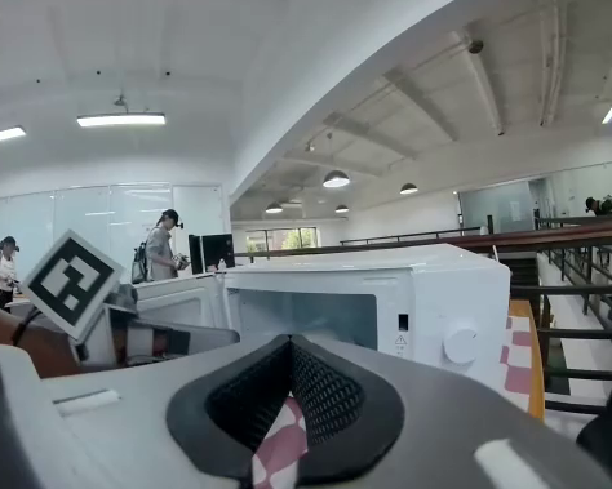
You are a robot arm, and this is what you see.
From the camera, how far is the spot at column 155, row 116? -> I'd estimate 186.3 cm.
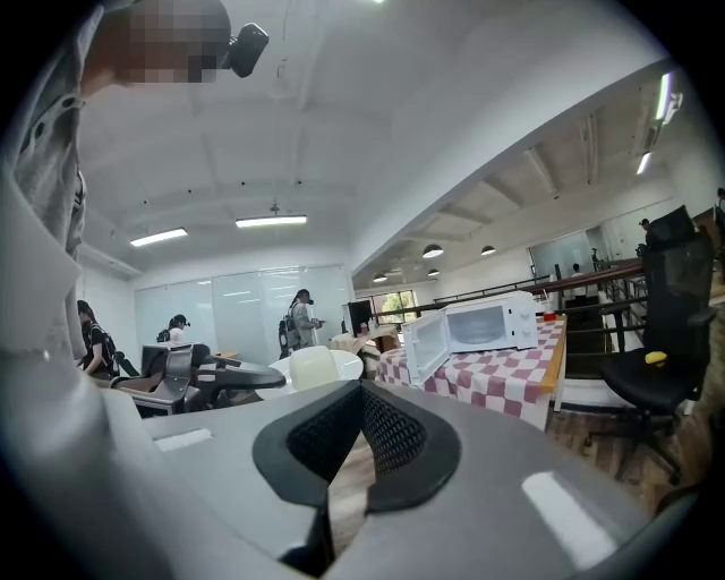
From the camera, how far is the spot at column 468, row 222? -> I'd estimate 503.3 cm.
